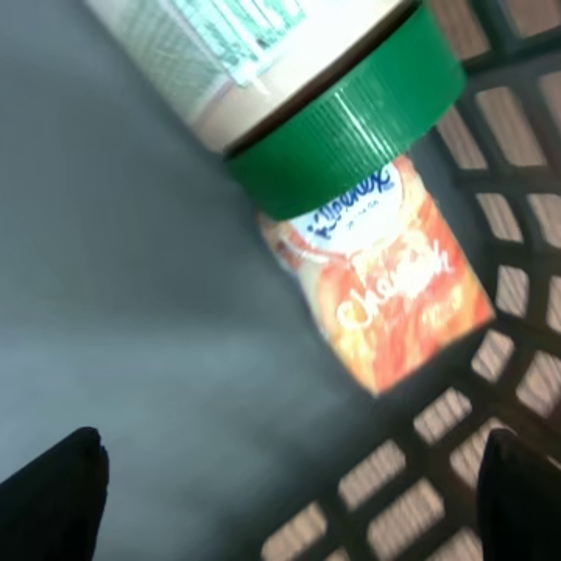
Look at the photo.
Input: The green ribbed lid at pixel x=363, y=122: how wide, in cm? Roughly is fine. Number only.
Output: 2
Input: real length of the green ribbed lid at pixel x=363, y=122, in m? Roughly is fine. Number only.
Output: 0.06
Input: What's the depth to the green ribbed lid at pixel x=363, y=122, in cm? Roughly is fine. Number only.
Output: 11
